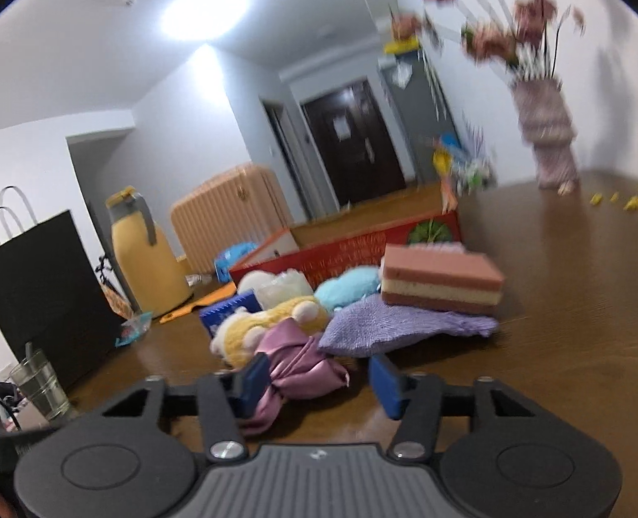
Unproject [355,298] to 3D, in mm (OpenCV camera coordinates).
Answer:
(37, 40, 312)

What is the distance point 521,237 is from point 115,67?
11.069ft

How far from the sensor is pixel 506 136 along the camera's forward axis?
1331 millimetres

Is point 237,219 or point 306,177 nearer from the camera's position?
point 237,219

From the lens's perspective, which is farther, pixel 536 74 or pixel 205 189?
pixel 205 189

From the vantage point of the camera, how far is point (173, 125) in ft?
9.701

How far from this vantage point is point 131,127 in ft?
10.081

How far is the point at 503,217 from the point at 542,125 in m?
0.261

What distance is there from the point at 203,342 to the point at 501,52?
677 millimetres

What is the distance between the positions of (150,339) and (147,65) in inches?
126.47

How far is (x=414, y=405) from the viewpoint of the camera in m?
0.076

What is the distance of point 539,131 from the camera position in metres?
0.482

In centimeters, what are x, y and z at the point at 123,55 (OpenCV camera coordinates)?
(-178.4, -193.9, 195.9)

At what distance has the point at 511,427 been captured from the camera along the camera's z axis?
51 millimetres

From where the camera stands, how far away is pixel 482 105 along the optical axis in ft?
5.064

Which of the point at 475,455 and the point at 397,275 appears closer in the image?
the point at 475,455

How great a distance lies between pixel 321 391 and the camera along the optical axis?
0.208m

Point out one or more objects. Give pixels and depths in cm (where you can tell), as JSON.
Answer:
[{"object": "pale blue plush", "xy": [348, 290], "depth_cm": 31.9}, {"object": "scrunchie", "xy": [294, 369], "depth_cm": 21.0}, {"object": "striped pink-and-cream sponge", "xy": [440, 284], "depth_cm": 22.4}, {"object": "yellow thermos jug", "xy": [144, 261], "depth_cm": 62.6}, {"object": "drinking glass", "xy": [40, 386]}, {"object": "purple knitted cloth", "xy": [402, 327], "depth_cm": 21.5}]
